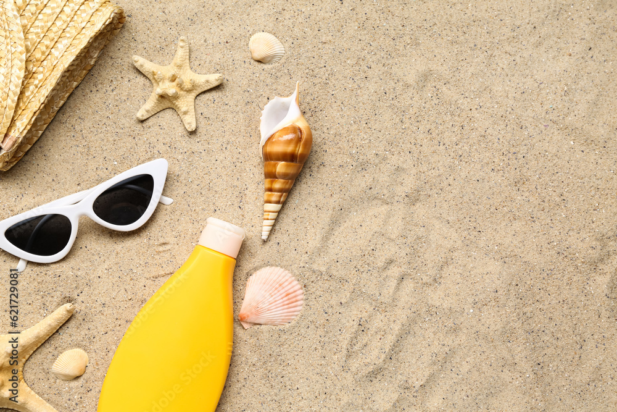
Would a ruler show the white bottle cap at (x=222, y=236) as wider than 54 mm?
No
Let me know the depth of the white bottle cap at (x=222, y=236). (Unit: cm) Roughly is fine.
34 cm
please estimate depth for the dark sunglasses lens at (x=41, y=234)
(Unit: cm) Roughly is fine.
35 cm
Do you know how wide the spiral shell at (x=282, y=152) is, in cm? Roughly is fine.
4 cm
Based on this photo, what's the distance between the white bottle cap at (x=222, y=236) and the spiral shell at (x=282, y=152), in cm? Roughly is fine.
8 cm
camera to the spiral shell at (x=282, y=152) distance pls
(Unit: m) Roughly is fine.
0.34 m
